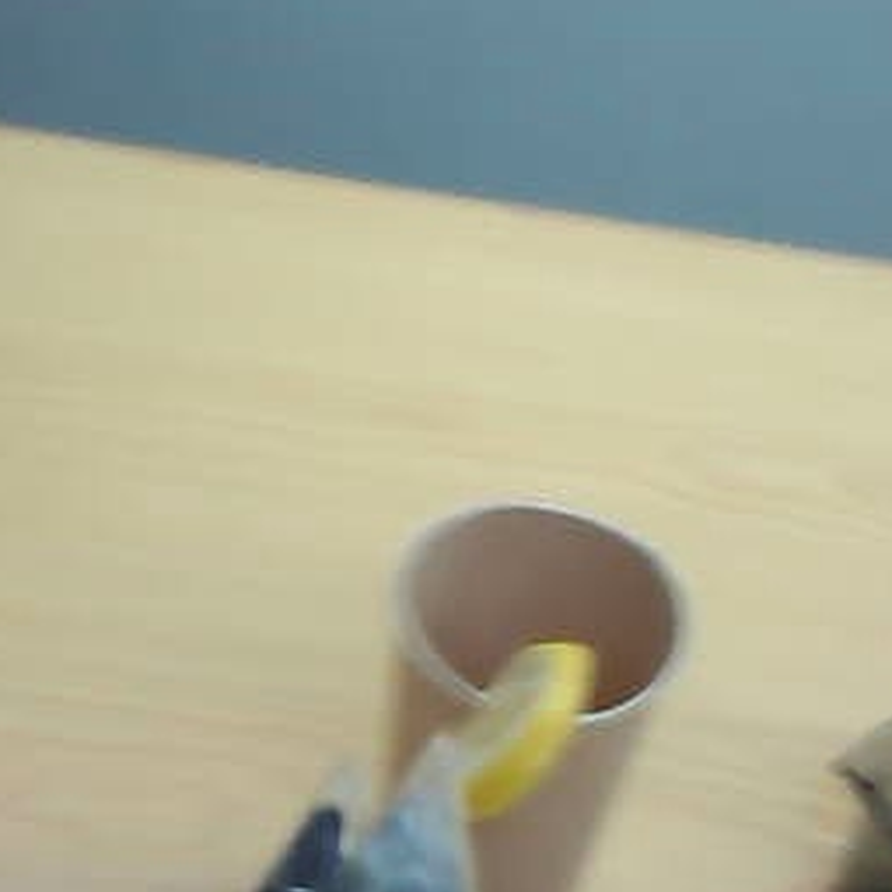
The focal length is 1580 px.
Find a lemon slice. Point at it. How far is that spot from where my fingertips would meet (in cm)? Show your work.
Where the fingertips would meet: pixel (357, 875), depth ≈ 9.5 cm
Lemon slice: pixel (540, 690), depth ≈ 34.0 cm
Forward = object depth - fingertip depth = 34.0 - 9.5 = 24.5 cm
Right of the fingertips ≈ 1.5 cm
Down from the fingertips ≈ 5.9 cm
Straight-line distance = sqrt(forward^2 + right^2 + down^2) = sqrt(24.5^2 + 1.5^2 + 5.9^2) = 25.2 cm
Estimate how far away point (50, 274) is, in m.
0.652
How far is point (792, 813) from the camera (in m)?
0.461
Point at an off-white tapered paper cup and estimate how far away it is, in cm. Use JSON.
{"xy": [501, 575], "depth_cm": 41.8}
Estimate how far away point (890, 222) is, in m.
1.121
